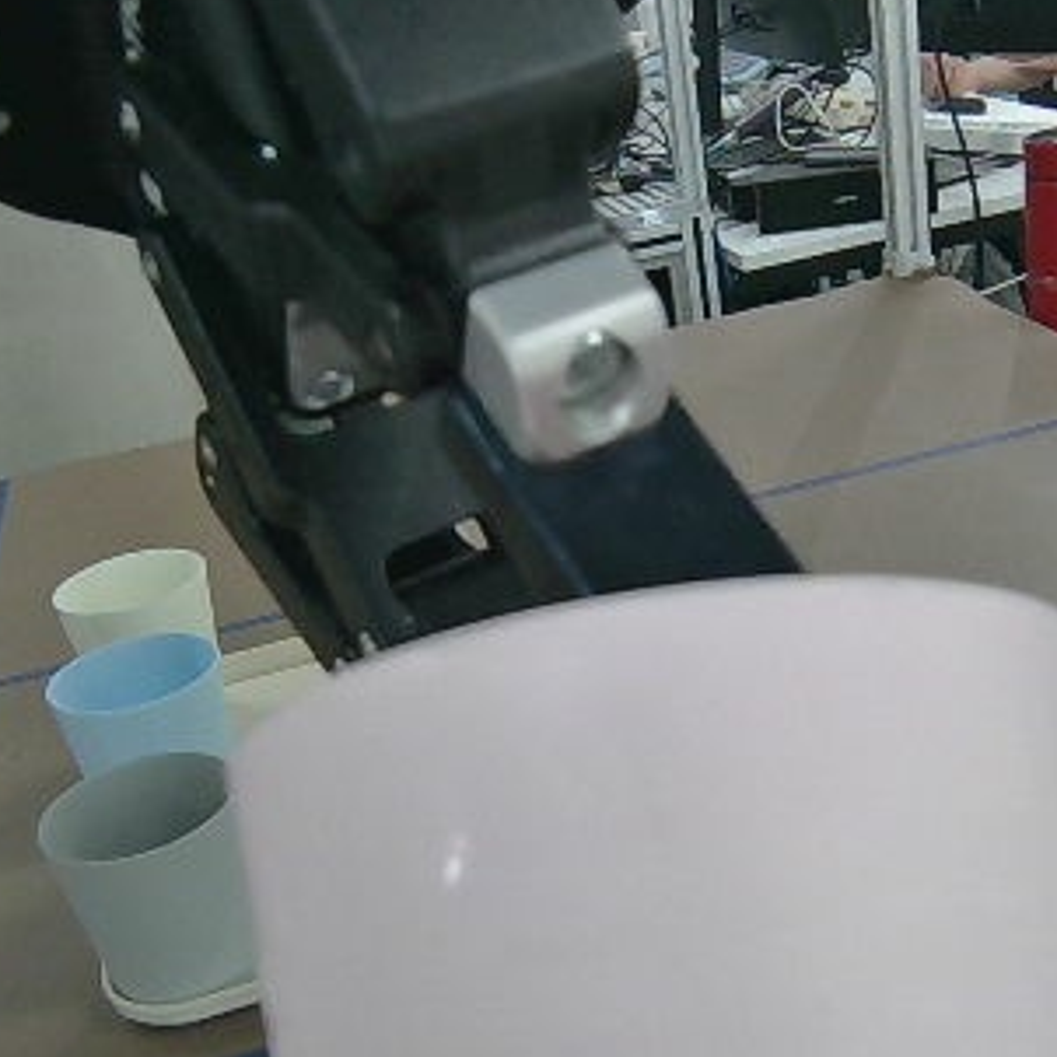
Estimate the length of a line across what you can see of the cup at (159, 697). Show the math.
True span ≈ 7.2 cm
Opposite edges: (52, 715), (222, 688)
Span in pixels = √((222 − 52)² + (715 − 688)²) = 172 px
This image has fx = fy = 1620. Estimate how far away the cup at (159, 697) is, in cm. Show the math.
Distance = focal length × true span ÷ span in pixels = 1620 × 7.2 ÷ 172 = 67.8 cm
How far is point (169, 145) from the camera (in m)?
0.196
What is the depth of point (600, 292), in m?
0.161
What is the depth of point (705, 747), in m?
0.101
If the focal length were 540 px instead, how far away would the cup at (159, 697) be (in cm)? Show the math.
Distance = focal length × true span ÷ span in pixels = 540 × 7.2 ÷ 172 = 22.6 cm
